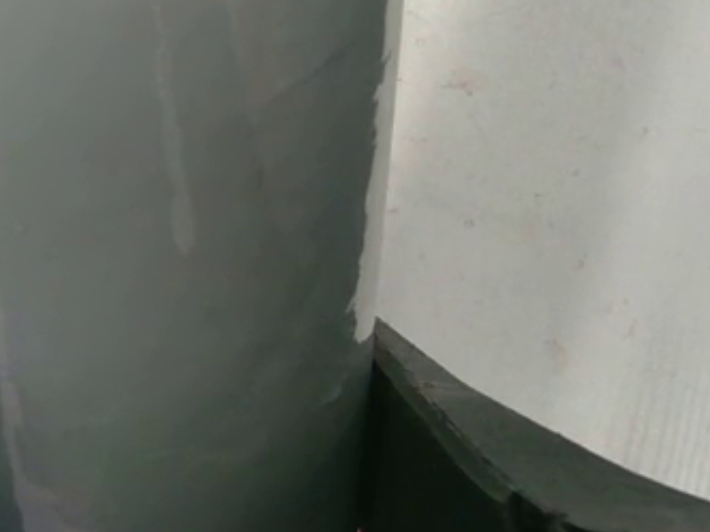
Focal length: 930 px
### Compared with the spot at pixel (512, 518), is the spot at pixel (666, 122) closer to the camera?
no

### I need to know which is nearer the camera, the spot at pixel (349, 407) or the spot at pixel (69, 272).
Pretty sure it's the spot at pixel (69, 272).

### What's the length of the vector from the spot at pixel (349, 407) to the spot at pixel (666, 122)? (Unit: centimetres)
Around 26.6 cm, point to point.

### Can you tell if the spot at pixel (261, 216) is more than 3.7 cm away from the camera?
yes

### Length of the straight line joining the spot at pixel (232, 26) and the spot at pixel (261, 216)? (Unit: centimetres)
Approximately 1.9 cm.

### dist the spot at pixel (69, 272) to the spot at pixel (512, 518)? (Unit: centimetres)
~4.2 cm

